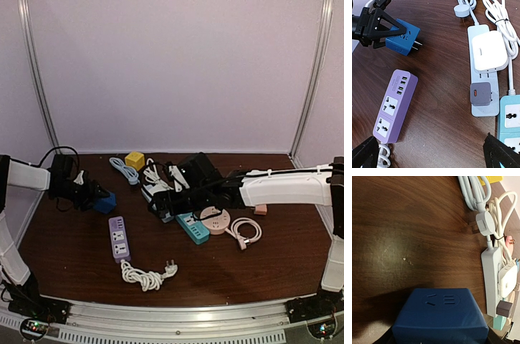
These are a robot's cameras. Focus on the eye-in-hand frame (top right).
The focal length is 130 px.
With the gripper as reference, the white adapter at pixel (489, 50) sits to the right.
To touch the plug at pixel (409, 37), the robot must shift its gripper 0.05 m left, 0.06 m up and 0.21 m forward.
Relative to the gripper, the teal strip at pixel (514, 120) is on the right.
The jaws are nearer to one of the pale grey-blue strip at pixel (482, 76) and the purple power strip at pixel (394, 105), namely the pale grey-blue strip.
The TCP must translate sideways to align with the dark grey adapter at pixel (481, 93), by 0.06 m right.
